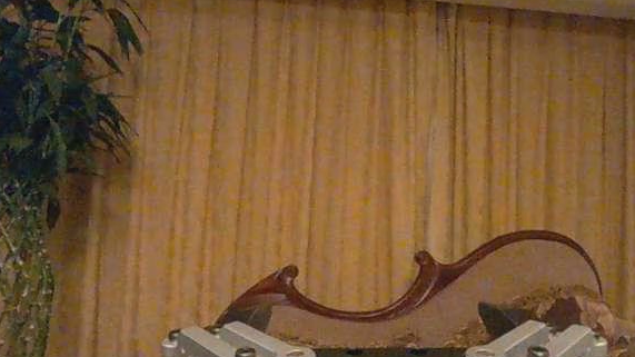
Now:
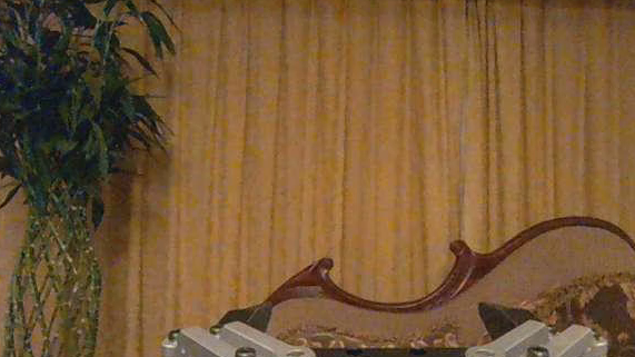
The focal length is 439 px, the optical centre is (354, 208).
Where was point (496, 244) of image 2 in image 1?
[459, 255]
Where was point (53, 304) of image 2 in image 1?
[1, 308]
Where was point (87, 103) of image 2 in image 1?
[45, 100]
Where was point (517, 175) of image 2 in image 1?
[481, 188]
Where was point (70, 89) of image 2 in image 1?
[27, 84]
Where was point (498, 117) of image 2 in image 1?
[465, 131]
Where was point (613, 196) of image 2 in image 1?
[571, 211]
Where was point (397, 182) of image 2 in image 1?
[364, 192]
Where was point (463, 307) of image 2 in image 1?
[425, 317]
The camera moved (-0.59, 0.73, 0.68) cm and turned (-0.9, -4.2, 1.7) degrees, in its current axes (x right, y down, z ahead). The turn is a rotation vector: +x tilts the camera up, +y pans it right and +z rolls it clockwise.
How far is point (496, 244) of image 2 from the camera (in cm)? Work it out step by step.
Same point in image 1: (459, 255)
Lens distortion: small
Without the rotation = (459, 255) rotated by (0.9, 4.2, -1.7) degrees = (495, 245)
Disparity in x = 495 - 496 = -1 px, too small to triangulate
Estimated depth: about 232.6 cm
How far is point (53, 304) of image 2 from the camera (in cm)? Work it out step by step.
Same point in image 1: (1, 308)
Lens distortion: small
Without the rotation = (1, 308) rotated by (0.9, 4.2, -1.7) degrees = (55, 305)
Disparity in x = 55 - 53 = 2 px, too small to triangulate
Estimated depth: about 171.3 cm
